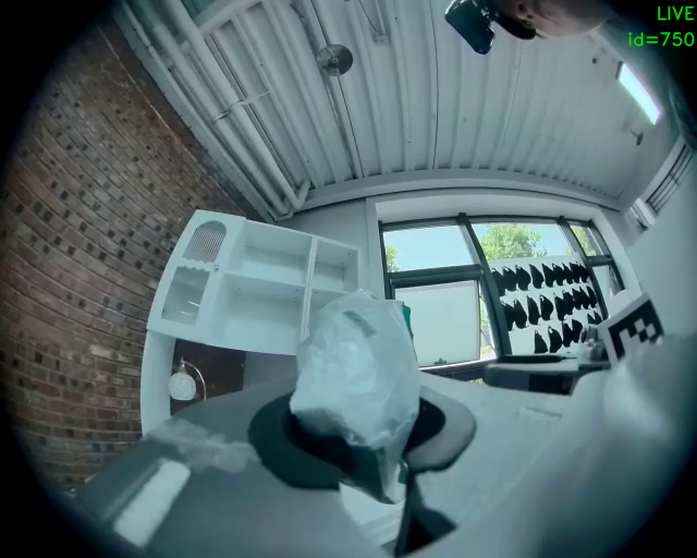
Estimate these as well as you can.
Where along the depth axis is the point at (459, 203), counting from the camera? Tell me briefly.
137.9 centimeters.
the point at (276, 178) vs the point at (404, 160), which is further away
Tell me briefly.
I'd go with the point at (404, 160).
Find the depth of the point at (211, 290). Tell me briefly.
That's 56.0 centimeters.
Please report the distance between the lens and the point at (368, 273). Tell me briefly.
About 118.0 centimeters.
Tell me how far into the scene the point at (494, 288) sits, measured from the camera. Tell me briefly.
111.4 centimeters from the camera.
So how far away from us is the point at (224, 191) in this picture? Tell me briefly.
103.8 centimeters.
